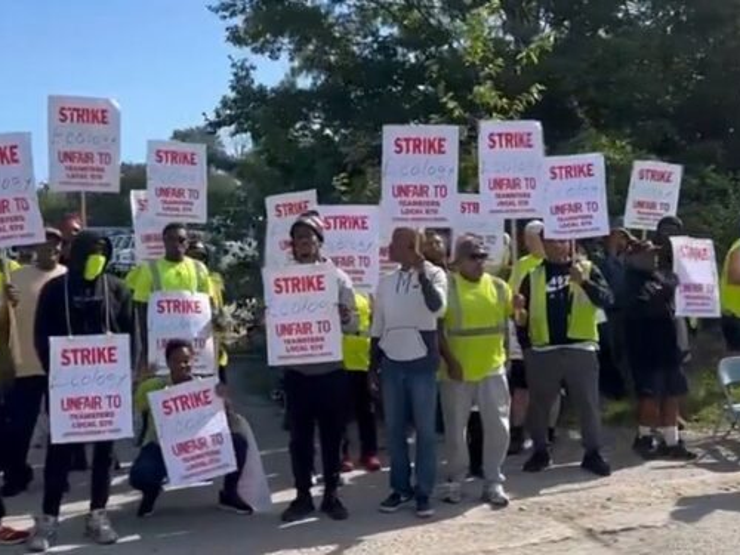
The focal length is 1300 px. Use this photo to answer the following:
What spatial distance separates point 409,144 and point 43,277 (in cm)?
284

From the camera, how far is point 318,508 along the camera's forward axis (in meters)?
8.70

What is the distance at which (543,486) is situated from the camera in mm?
9293

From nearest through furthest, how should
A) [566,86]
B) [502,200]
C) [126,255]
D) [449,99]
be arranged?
[502,200]
[449,99]
[566,86]
[126,255]

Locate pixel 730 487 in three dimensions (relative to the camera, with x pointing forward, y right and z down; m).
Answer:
(9.21, 2.55, 1.49)

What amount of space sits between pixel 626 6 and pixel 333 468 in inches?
482

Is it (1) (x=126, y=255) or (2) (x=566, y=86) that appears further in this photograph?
(1) (x=126, y=255)

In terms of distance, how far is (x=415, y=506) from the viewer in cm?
860

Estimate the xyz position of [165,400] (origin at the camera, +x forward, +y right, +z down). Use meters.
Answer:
(8.14, -1.28, 0.77)

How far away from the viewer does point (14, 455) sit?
9.36 metres

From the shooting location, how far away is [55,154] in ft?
29.1

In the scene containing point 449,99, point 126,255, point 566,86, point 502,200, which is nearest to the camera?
point 502,200

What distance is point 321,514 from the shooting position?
8554 millimetres

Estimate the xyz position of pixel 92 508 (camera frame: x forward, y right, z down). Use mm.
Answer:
(8049, -1719, 1430)

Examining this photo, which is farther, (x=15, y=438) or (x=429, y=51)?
(x=429, y=51)

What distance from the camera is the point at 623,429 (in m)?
11.5

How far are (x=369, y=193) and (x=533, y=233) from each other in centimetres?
351

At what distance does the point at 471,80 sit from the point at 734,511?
27.0ft

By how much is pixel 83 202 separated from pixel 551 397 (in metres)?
3.73

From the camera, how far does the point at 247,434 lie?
28.9ft

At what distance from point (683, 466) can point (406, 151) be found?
10.5 feet

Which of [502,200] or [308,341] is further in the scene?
[502,200]

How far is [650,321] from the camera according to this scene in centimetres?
1020
